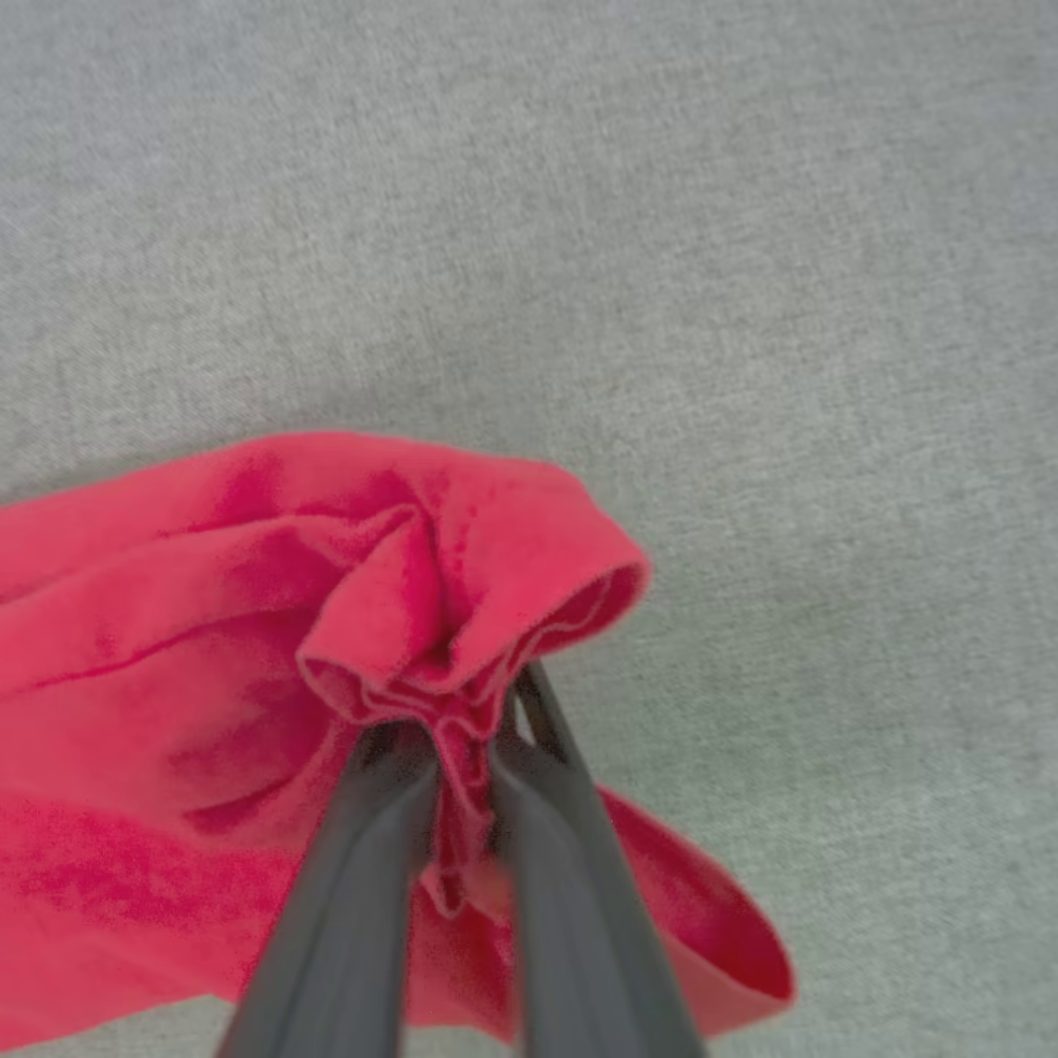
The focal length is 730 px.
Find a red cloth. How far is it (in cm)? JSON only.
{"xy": [21, 764], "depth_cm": 16.5}
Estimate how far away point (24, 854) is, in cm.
17.4
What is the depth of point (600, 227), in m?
0.190
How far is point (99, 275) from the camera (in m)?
0.206
